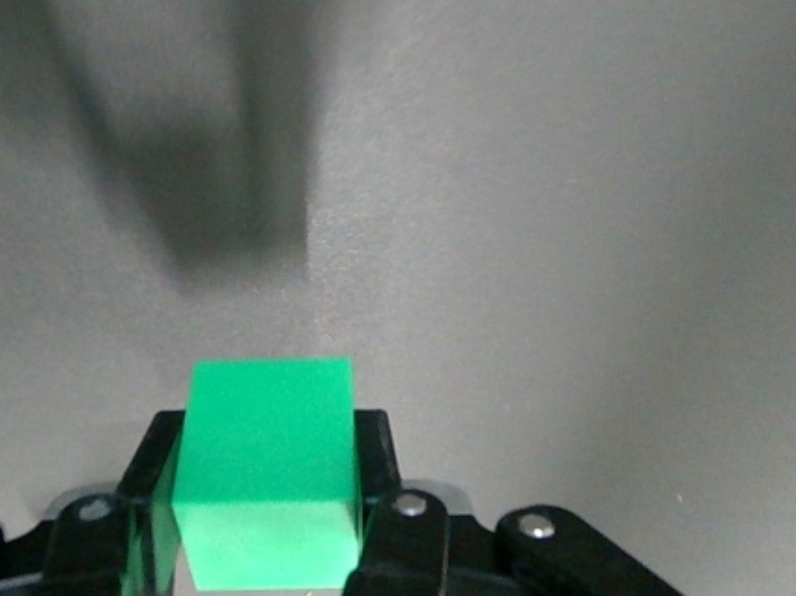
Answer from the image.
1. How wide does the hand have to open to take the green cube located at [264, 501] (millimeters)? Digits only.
34
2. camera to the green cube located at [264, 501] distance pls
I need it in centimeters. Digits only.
13.2
